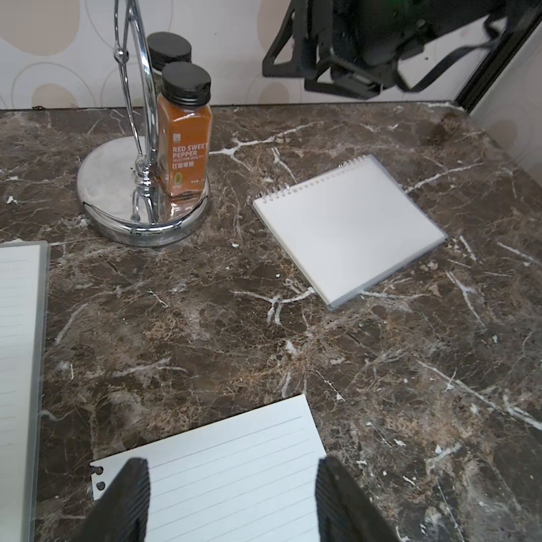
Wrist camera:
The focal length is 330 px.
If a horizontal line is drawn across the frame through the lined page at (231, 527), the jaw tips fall above it.
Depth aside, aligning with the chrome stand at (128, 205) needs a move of 104 mm to the left and 11 mm up.
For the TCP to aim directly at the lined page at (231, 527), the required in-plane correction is 1 mm to the right and 155 mm down.
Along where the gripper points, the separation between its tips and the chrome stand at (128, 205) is 273 mm.
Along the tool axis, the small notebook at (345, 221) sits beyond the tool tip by 333 mm.
